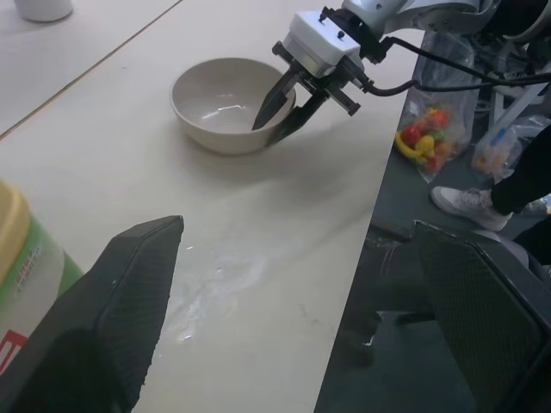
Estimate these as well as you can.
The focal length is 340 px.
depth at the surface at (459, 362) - 75 millimeters.
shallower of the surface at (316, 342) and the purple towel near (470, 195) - No purple towel in view.
